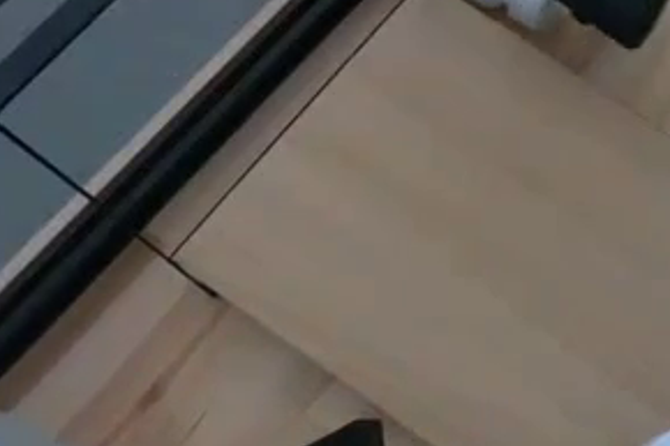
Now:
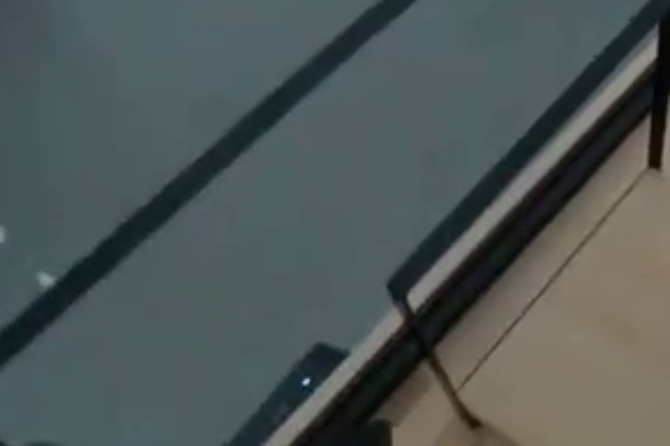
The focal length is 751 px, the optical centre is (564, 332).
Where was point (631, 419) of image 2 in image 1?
[384, 282]
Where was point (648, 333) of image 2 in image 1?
[408, 181]
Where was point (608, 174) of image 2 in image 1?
out of view
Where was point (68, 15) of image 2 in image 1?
out of view
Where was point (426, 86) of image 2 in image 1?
out of view
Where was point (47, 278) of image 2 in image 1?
out of view
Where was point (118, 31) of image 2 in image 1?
out of view
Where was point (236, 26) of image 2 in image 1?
out of view
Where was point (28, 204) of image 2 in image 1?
out of view
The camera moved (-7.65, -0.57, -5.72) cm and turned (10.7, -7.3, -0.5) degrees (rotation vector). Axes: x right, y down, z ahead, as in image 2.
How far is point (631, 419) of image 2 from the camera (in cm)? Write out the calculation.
Match in image 1: (384, 282)
Lens distortion: small
With the camera's turn undone = (384, 282) rotated by (-10.7, 7.3, 0.5) degrees = (482, 421)
Shift in x = 482 - 631 = -149 px
Pixels from centre = 482 - 564 = -82 px
Depth = (focal length · move right - pixels from centre · move ahead) / shift = (751 · (-7.65) - (-82) · (-5.72)) / (-149) = (-5745.15 - 469.04) / (-149) = -6214.19 / (-149) = 41.7 cm
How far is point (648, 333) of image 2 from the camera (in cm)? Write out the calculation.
Match in image 1: (408, 181)
Lens distortion: small
With the camera's turn undone = (408, 181) rotated by (-10.7, 7.3, 0.5) degrees = (509, 324)
Shift in x = 509 - 648 = -139 px
Pixels from centre = 509 - 564 = -55 px
Depth = (focal length · move right - pixels from centre · move ahead) / shift = (751 · (-7.65) - (-55) · (-5.72)) / (-139) = (-5745.15 - 314.6) / (-139) = -6059.75 / (-139) = 43.6 cm
